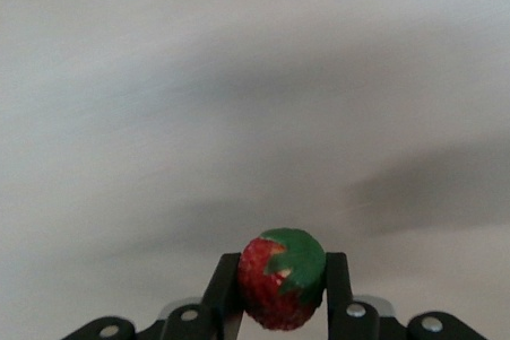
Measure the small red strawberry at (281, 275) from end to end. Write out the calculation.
Actual size ≈ 3.1 cm
Edge pixels: (281, 228), (281, 329)
Size in the image = 329 - 228 = 101 px
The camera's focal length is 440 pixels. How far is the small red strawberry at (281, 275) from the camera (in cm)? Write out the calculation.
Depth = focal length * actual size / size in the image = 440 * 3.1 / 101 = 13.5 cm
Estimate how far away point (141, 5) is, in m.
0.199
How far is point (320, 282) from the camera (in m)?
0.141
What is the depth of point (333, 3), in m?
0.181
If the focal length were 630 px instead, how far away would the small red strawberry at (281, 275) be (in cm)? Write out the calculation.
Depth = focal length * actual size / size in the image = 630 * 3.1 / 101 = 19.3 cm
